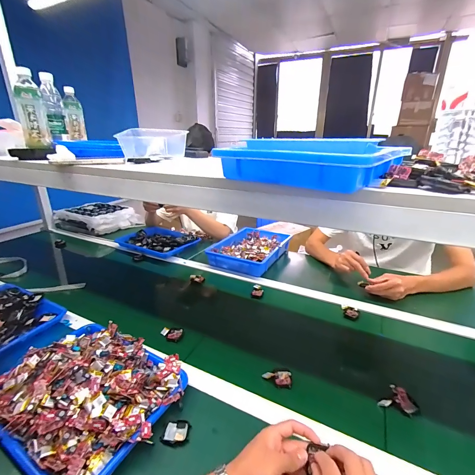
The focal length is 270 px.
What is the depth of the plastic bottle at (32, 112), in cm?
68.3
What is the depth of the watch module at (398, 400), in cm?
51.4
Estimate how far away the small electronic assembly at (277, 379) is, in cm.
57.4
